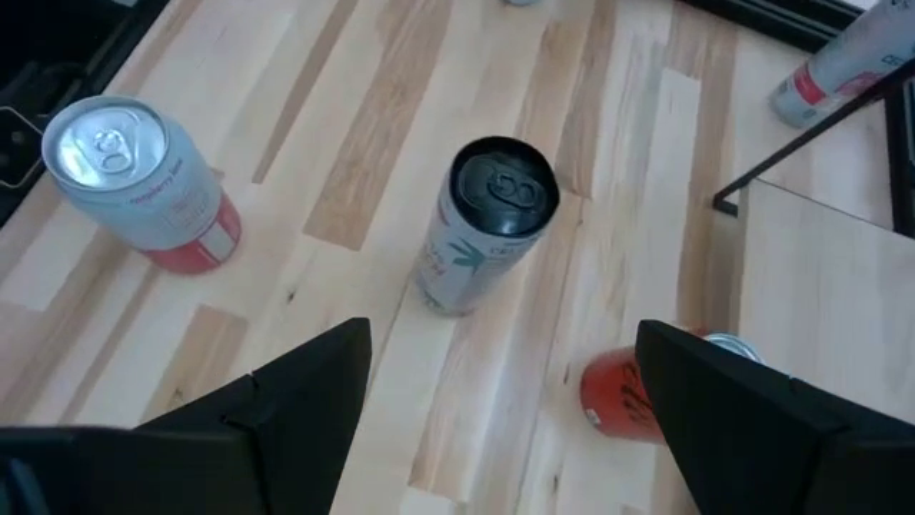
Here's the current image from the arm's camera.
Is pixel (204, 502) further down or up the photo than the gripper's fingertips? In the photo, pixel (204, 502) appears further down.
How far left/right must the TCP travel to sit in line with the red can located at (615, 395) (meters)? Approximately 0.088 m to the right.
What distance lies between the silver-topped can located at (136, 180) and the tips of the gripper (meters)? Approximately 0.212 m.
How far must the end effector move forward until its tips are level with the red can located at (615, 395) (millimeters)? The red can located at (615, 395): 153 mm.
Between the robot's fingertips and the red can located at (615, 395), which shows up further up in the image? In the image, the robot's fingertips appear further up.
